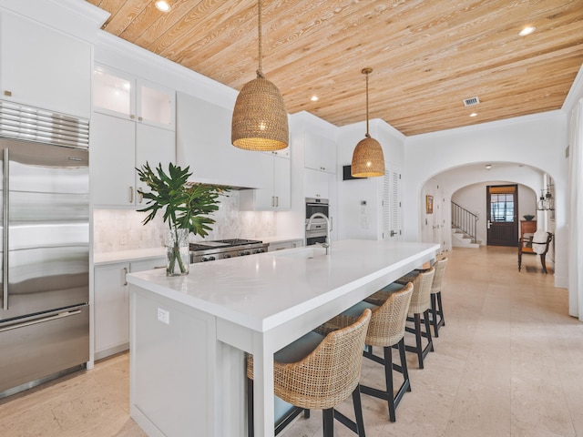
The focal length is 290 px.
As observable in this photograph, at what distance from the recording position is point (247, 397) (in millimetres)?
1394

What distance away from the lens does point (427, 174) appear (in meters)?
5.82

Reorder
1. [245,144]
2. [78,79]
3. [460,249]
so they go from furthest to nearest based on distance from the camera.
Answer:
[460,249] → [78,79] → [245,144]

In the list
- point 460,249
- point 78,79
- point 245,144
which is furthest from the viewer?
point 460,249

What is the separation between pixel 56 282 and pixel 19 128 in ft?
3.81

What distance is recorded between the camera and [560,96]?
162 inches

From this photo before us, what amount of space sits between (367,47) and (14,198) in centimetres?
320

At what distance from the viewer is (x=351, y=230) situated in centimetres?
539

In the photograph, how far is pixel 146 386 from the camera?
1.71 m

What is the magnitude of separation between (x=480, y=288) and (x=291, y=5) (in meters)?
5.11

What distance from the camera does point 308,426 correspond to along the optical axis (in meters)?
1.81

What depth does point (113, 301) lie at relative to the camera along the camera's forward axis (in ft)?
8.71

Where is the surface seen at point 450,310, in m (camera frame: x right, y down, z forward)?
(2.08, 1.21, 3.86)

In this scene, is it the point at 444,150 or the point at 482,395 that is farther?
the point at 444,150

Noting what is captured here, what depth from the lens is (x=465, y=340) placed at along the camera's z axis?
296cm

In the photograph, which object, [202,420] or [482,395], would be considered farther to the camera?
[482,395]

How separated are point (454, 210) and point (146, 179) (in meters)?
13.2

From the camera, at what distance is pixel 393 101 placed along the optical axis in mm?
4262

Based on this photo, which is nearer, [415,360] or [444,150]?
[415,360]

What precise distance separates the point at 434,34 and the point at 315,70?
4.01 ft

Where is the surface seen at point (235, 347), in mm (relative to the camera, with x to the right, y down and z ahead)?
(-238, 548, 1252)

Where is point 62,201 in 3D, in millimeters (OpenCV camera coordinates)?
(-1780, -131, 2287)

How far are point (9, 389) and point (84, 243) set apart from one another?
1.10m
